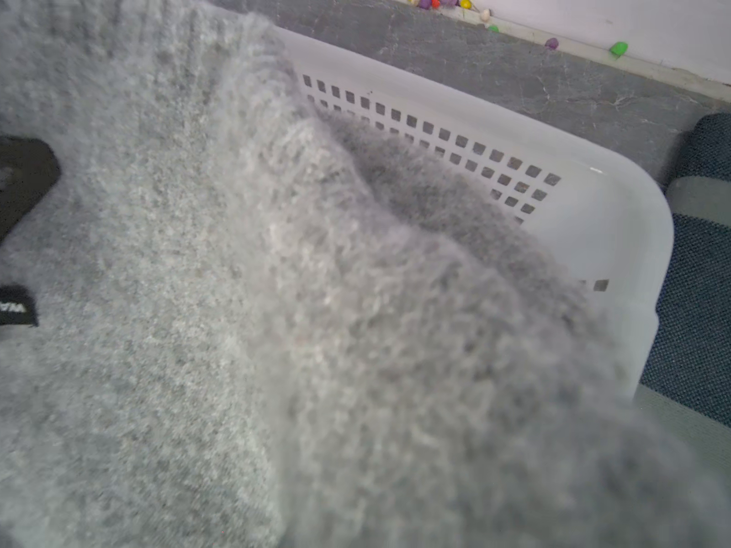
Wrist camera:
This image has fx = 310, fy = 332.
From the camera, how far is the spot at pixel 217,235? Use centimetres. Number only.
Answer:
12
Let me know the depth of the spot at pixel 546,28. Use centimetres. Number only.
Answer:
28
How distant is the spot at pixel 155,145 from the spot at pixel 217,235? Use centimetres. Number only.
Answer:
4
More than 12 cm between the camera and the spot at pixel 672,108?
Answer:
yep
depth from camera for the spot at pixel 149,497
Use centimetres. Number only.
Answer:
12
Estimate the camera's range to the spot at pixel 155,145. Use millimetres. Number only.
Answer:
116
